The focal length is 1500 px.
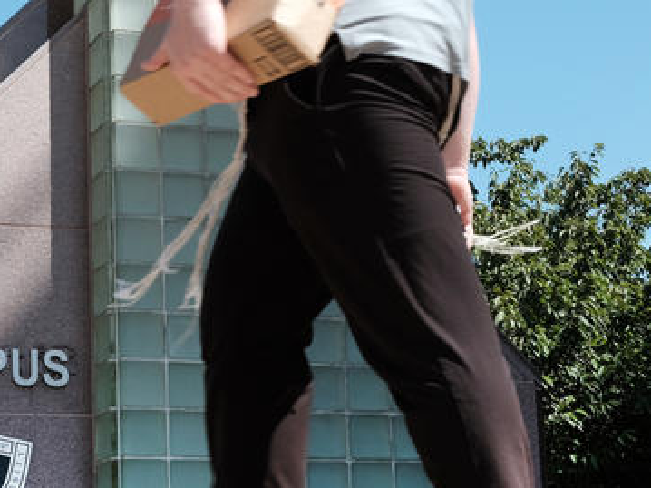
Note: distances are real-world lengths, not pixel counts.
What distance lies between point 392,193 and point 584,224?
1041 inches

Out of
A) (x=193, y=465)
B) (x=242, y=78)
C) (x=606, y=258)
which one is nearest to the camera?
(x=242, y=78)

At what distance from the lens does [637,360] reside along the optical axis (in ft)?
81.2

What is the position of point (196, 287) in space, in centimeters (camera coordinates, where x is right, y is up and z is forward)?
(-18, -6, 213)

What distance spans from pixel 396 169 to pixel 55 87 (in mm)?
10702

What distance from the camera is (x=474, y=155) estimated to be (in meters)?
29.7

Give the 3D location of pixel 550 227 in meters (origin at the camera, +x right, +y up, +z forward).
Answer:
(4.14, 0.30, 28.03)

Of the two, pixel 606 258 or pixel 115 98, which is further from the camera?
pixel 606 258

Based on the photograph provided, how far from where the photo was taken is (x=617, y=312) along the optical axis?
26021 millimetres

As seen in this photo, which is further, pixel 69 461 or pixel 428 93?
pixel 69 461

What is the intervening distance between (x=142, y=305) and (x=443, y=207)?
9850mm

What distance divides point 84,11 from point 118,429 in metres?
3.52

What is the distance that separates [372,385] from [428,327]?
10048 millimetres

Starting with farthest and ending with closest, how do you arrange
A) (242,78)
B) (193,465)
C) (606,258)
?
(606,258)
(193,465)
(242,78)

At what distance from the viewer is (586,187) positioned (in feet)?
93.2

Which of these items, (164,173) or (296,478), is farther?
(164,173)

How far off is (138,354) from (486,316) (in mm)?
9767

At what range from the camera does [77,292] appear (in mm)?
11639

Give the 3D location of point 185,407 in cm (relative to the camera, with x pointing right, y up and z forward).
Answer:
(-105, -123, 1123)

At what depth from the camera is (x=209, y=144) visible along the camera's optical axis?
38.4 feet

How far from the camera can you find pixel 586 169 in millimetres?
28743

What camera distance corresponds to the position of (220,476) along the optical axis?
177 cm

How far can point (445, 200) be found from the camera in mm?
1692
